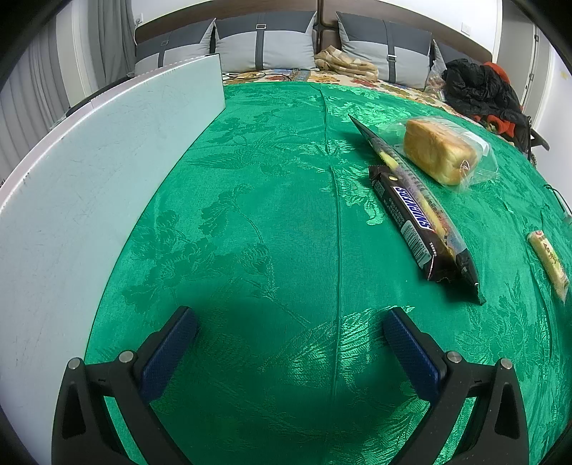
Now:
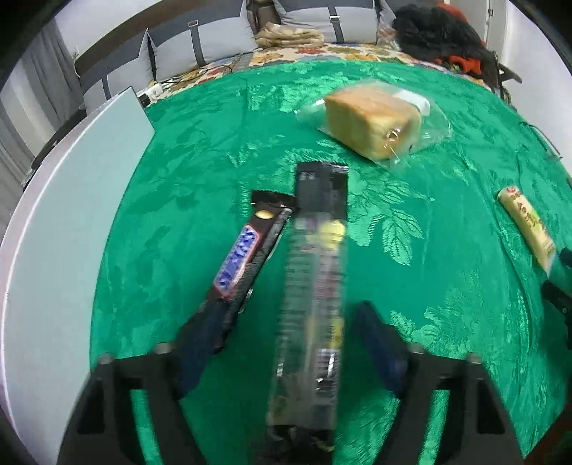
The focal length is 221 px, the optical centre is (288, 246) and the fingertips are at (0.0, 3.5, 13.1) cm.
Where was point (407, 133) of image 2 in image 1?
[470, 167]
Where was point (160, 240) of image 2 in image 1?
[239, 196]
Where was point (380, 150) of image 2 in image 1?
[450, 175]
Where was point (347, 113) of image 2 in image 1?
[426, 138]
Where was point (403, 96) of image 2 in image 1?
[470, 136]
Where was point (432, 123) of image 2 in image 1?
[486, 165]
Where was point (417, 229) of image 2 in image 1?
[477, 244]
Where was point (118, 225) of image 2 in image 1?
[179, 173]
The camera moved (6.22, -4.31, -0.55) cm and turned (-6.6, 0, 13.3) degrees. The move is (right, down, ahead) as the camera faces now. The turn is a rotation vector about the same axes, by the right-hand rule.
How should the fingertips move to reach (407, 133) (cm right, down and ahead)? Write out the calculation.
Same point in image 1: (470, 167)
Lens distortion: too large to triangulate
Depth ≈ 15.1 cm
Right of the camera ≈ 10.1 cm
Down from the camera ≈ -9.6 cm
From the fingertips = (right, down, depth) - fingertips = (10.1, -9.6, 15.1) - (0.0, 3.5, 13.1) = (10.1, -13.1, 2.0) cm
Would closing now pinch that exact spot? no
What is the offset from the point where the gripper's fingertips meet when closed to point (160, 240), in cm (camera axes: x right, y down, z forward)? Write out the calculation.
Same point in image 1: (239, 196)
Lens distortion: too large to triangulate
Depth ≈ 16.8 cm
Right of the camera ≈ -11.1 cm
Down from the camera ≈ -0.5 cm
From the fingertips = (right, down, depth) - fingertips = (-11.1, -0.5, 16.8) - (0.0, 3.5, 13.1) = (-11.1, -4.0, 3.7) cm
Would closing now pinch that exact spot? no
